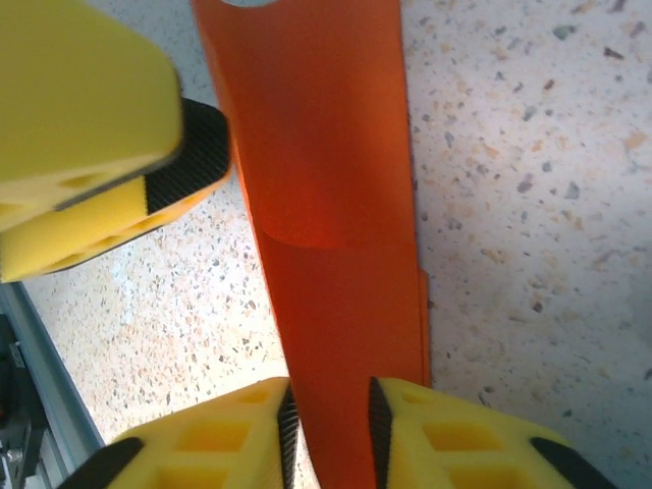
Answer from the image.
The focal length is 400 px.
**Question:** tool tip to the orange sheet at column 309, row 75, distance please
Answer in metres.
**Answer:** Looks like 0.097 metres.

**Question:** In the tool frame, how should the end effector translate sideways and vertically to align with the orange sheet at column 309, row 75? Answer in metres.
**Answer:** Shift 0.008 metres left and 0.065 metres up.

